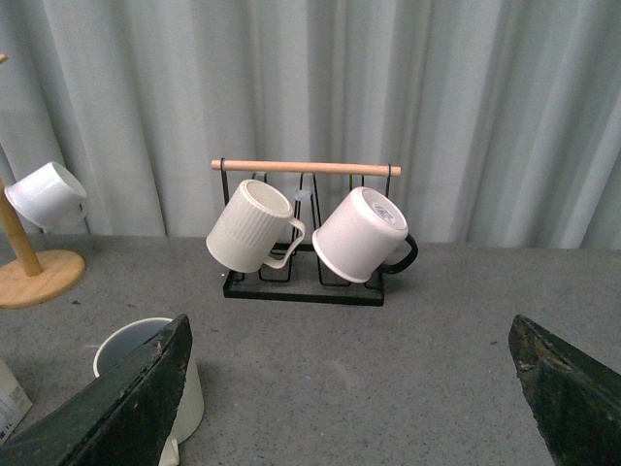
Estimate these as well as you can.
1. what depth is pixel (405, 357) at
45.6 centimeters
2. what depth is pixel (502, 50) at
54.9 centimeters
3. what depth is pixel (542, 267) at
62.5 centimeters
